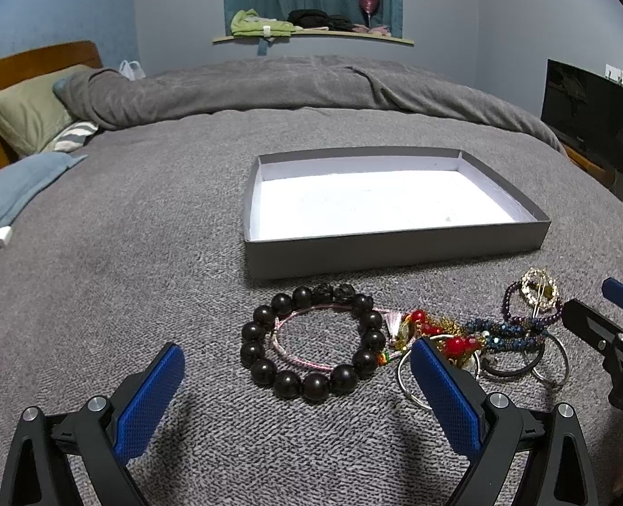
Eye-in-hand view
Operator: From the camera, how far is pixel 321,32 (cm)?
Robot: 172.4cm
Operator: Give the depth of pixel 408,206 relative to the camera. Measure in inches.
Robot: 11.4in
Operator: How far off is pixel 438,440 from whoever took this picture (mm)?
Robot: 105mm
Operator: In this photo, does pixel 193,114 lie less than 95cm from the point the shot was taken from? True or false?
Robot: true
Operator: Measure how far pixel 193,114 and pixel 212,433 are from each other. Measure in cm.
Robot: 84.1cm
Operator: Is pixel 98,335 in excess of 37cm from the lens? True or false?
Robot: false
